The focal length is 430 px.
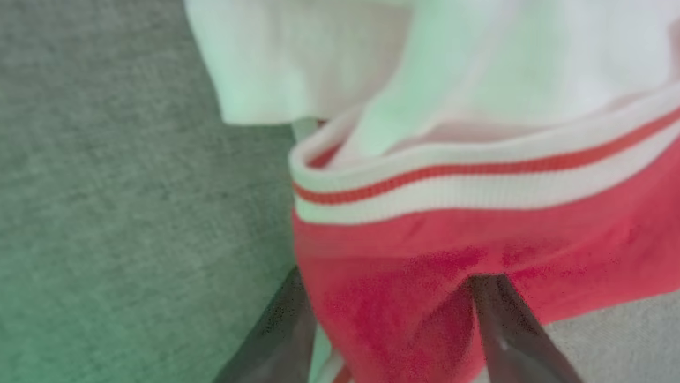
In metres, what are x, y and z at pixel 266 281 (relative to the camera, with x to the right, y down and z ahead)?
(-0.014, 0.017, 0.085)

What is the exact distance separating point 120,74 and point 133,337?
4.5 cm

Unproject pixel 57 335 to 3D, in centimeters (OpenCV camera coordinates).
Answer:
(-4.7, 2.4, 7.7)

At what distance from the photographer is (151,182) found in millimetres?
77

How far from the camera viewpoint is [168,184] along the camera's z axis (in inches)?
3.08

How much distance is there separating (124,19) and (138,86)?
10 millimetres

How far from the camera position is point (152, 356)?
0.082m

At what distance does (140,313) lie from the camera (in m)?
0.080

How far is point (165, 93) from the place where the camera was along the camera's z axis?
0.076 meters

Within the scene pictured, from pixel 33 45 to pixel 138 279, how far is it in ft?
0.131

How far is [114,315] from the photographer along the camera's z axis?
79mm

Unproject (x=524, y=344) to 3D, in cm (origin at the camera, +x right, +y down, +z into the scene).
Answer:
(3.2, 2.7, 7.1)

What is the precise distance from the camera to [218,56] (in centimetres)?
7.6

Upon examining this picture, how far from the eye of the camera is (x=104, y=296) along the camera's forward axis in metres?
0.078

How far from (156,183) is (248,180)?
1.5cm

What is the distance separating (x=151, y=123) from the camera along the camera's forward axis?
76mm
